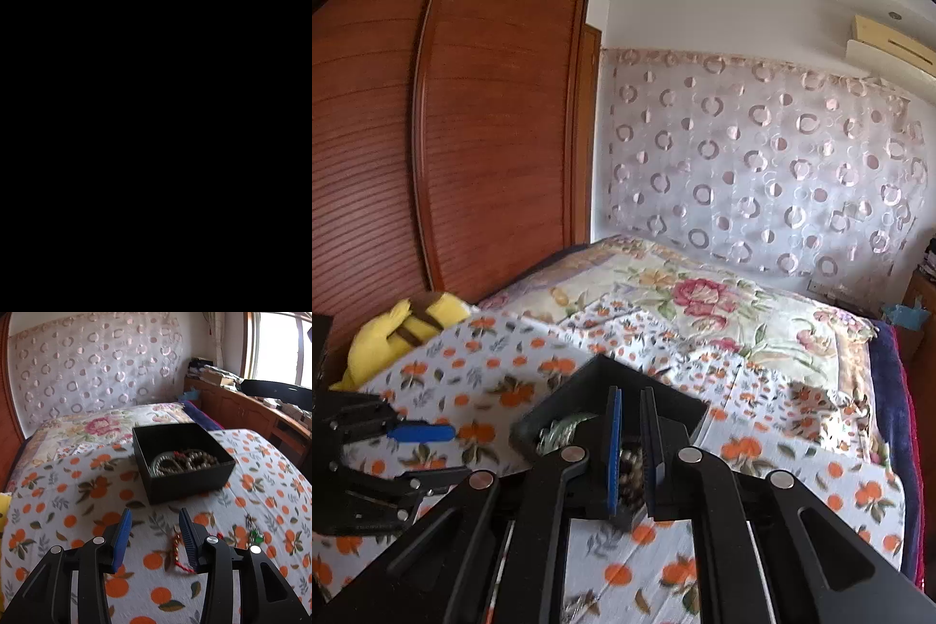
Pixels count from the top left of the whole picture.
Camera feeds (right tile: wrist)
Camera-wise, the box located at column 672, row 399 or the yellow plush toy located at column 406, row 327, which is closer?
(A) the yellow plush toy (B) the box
(B)
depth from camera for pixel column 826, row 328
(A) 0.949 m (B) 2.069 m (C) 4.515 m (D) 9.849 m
(A)
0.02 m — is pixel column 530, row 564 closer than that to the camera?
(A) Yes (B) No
(B)
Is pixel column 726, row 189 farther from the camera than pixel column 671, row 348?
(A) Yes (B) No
(A)
